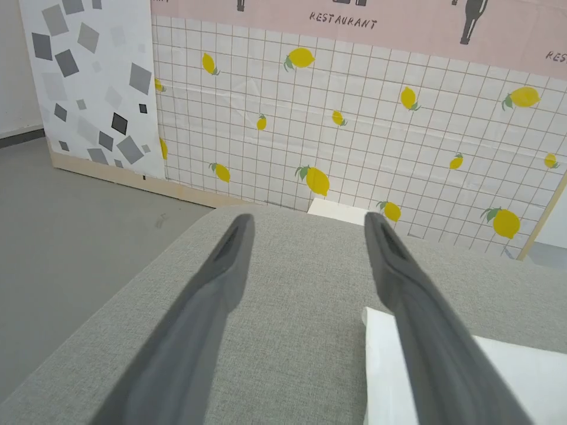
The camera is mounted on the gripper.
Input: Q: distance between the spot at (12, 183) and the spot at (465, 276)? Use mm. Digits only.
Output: 1591
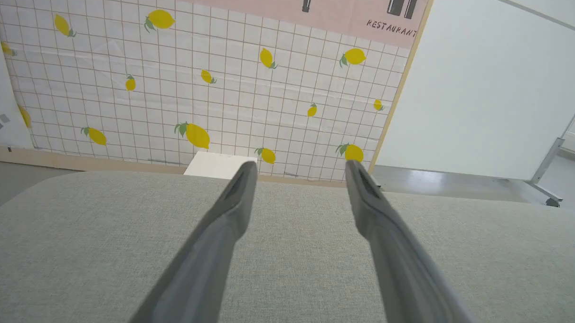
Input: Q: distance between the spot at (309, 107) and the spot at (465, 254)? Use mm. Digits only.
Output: 625
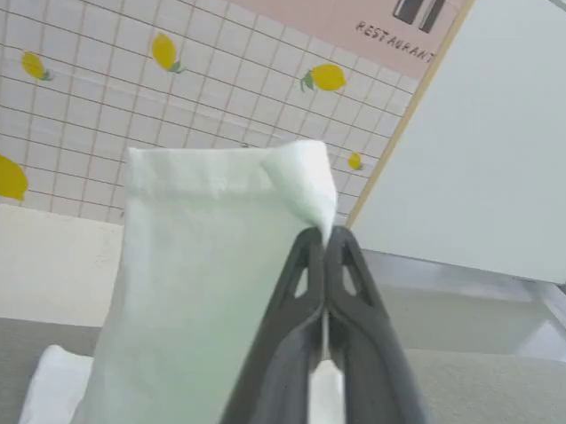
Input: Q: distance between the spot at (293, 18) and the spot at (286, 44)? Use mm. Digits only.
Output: 45
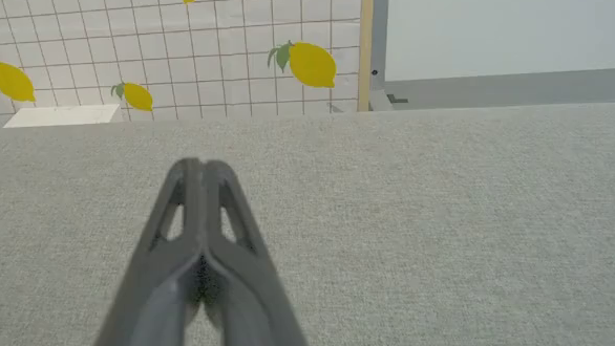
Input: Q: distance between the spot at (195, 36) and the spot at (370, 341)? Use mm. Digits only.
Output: 743
